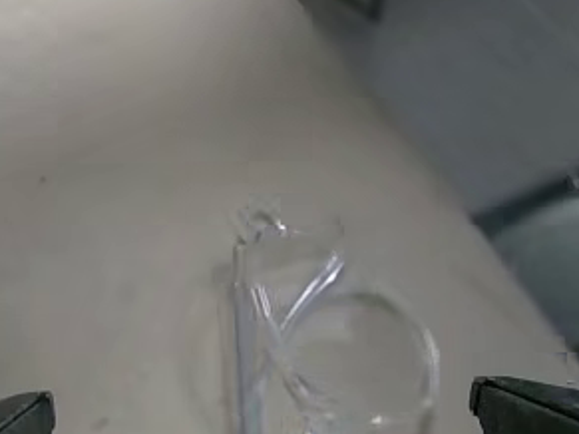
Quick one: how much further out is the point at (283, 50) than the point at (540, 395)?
Approximately 146 mm
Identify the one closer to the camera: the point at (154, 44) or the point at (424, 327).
The point at (424, 327)
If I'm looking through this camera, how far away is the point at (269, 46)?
Approximately 241 mm
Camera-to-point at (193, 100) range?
Approximately 224 mm
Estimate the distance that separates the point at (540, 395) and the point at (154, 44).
Approximately 176 mm
